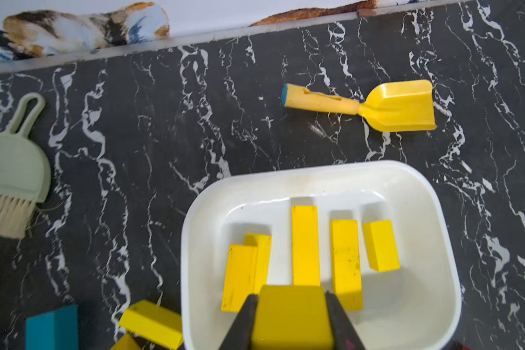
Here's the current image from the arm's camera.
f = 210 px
Is the right half of the image free of the teal block located at (52, 335)?
[A] no
[B] yes
B
As a shutter curtain closes across the frame starting from the right, which is hidden last, the teal block located at (52, 335) or the small yellow block located at (380, 241)?
[A] the small yellow block
[B] the teal block
B
Reading the photo row by row from the top, which of the teal block located at (52, 335) or the small yellow block located at (380, 241) would you reach first?
[A] the small yellow block
[B] the teal block
A
